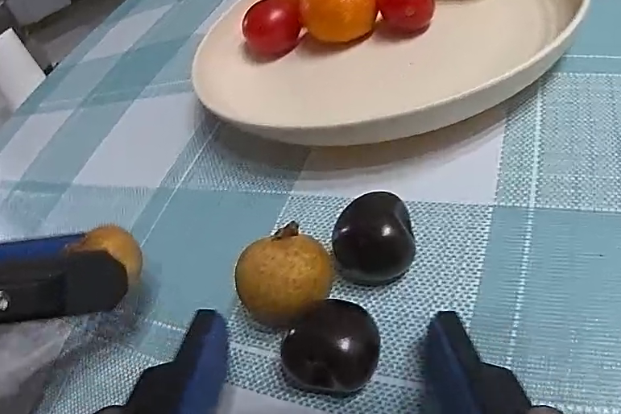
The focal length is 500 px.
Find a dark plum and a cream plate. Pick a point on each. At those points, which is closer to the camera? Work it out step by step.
Dark plum: at (330, 345), depth ~ 12.5 cm
Cream plate: at (503, 83), depth ~ 15.9 cm
Compare the depths: 12.5 < 15.9
Closer: dark plum
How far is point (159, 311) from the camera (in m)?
0.180
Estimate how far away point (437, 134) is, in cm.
19.3
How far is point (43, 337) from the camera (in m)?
0.192
